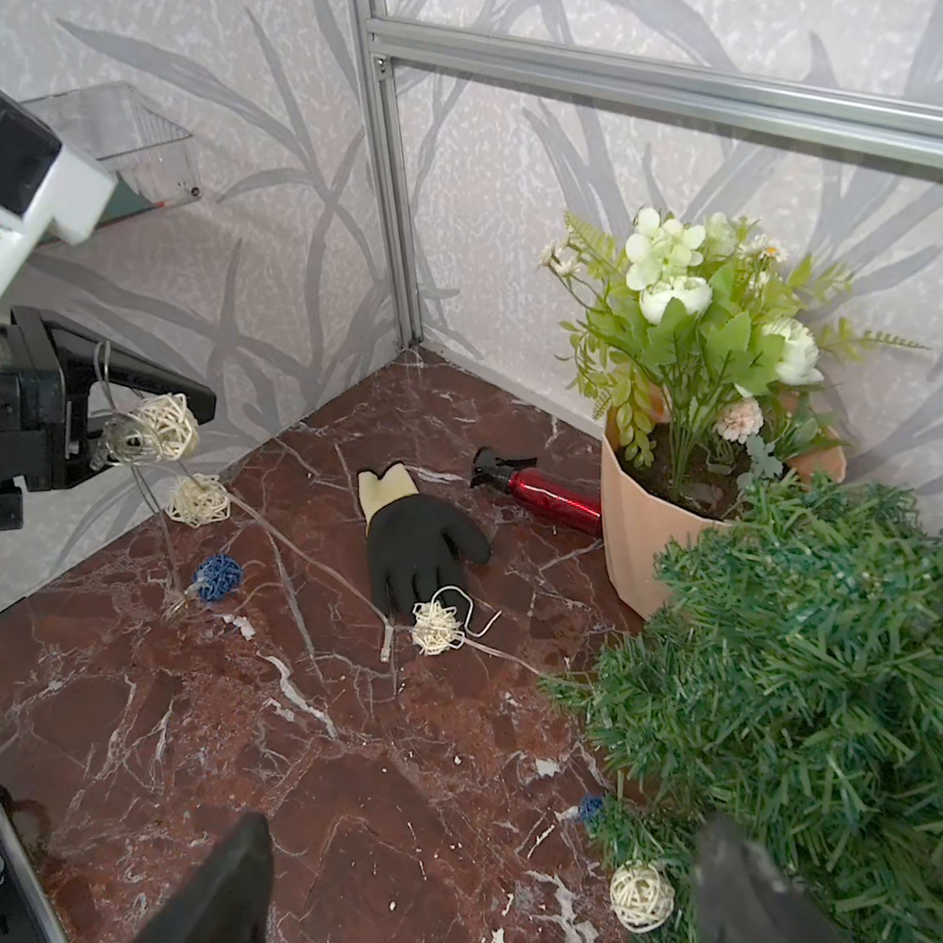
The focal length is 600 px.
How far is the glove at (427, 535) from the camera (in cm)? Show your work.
True size ≈ 12.3 cm
Opposite edges: (367, 543), (479, 529)
Size in pixels = √((479 - 367)² + (543 - 529)²) = 113 px
Distance = focal length × true size / size in pixels = 600 × 12.3 / 113 = 65.3 cm
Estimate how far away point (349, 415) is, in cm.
85.8
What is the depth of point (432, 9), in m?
0.681
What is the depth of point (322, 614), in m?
0.640
